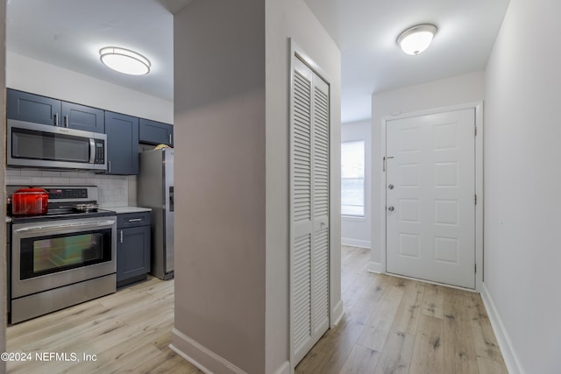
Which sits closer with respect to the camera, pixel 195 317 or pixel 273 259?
pixel 273 259

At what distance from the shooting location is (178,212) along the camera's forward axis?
1782 mm

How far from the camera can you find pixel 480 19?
1.90 metres

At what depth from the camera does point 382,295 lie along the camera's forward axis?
8.78 ft

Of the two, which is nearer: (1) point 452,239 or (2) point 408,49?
(2) point 408,49

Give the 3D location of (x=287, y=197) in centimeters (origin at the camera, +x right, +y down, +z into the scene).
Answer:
(5, 7, 152)

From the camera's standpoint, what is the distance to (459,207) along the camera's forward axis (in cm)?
288

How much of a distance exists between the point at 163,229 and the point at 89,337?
1.34m

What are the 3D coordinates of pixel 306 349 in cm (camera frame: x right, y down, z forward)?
(18, 116, 172)

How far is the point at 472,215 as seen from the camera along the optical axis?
280cm

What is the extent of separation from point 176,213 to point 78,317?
1.55 meters

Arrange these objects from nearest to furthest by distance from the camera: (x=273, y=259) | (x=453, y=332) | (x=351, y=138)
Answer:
(x=273, y=259), (x=453, y=332), (x=351, y=138)

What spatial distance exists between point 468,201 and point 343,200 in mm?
2558

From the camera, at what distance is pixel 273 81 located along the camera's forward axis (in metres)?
1.38

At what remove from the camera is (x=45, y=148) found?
2.46 meters

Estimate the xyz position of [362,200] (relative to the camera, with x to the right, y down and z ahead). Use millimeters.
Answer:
(1687, 271, 4969)

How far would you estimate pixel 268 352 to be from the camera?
134 centimetres

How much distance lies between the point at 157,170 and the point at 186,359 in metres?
2.27

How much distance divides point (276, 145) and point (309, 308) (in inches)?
48.0

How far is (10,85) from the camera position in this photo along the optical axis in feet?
7.93

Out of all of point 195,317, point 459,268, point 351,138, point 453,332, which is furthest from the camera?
point 351,138

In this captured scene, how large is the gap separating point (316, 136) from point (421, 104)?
81.8 inches
